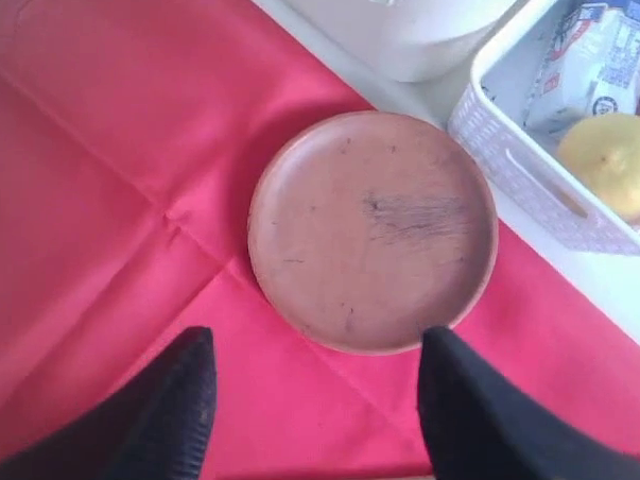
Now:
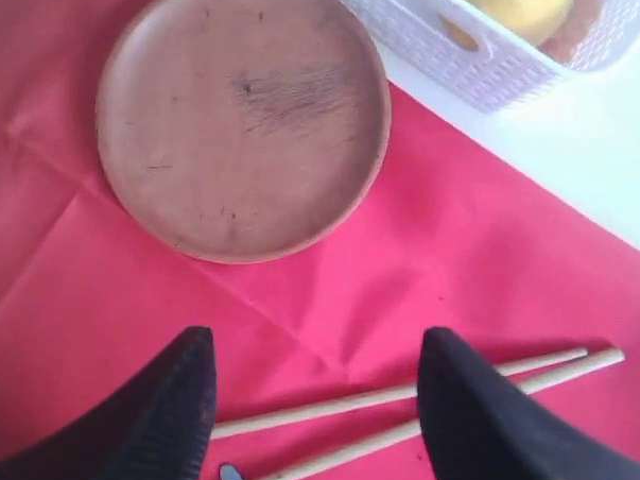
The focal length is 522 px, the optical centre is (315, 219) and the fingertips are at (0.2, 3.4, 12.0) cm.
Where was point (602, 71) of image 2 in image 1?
out of view
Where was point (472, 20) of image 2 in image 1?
[588, 202]
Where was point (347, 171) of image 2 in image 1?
[453, 288]
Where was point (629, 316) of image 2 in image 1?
out of view
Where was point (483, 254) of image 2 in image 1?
[559, 372]
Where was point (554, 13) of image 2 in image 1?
out of view
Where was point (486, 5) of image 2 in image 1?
[604, 193]
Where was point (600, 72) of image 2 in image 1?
out of view
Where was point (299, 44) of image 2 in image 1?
[424, 176]
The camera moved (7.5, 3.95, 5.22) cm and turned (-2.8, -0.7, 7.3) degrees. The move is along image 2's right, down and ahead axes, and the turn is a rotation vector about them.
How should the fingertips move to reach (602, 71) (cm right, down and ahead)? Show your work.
In image 1: out of view, so can't triangulate
Depth by eye ≈ 19.8 cm
Right of the camera ≈ 10.7 cm
Down from the camera ≈ -5.5 cm
From the fingertips = (right, down, depth) − fingertips = (10.7, -5.5, 19.8) − (0.2, 3.4, 12.0) = (10.5, -8.9, 7.8) cm
Between the fingers? no
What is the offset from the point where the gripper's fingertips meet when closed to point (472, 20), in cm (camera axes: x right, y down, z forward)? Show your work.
In image 1: (588, 202)
Lens distortion: small
Without the rotation = (588, 202) rotated by (2.8, 0.7, -7.3) degrees = (591, 141)
Shift in y = 141 − 20 = 121 px
Pixels from centre = 141 − 219 = -78 px
Depth = (focal length × move down − pixels from centre × move ahead) / shift = (522 × 3.95 − (-78) × 5.22) / 121 = (2061.9 − (-407.16)) / 121 = 2469.06 / 121 = 20.4 cm
Right of the camera = (x − centre x) × depth / focal length = (472 − 315) × 20.4 / 522 = 6.1 cm
Down from the camera = (y − centre y) × depth / focal length = (20 − 219) × 20.4 / 522 = -7.8 cm
From the fingertips = (right, down, depth) − fingertips = (6.1, -7.8, 20.4) − (0.2, 3.4, 12.0) = (5.9, -11.2, 8.4) cm
Between the fingers? no
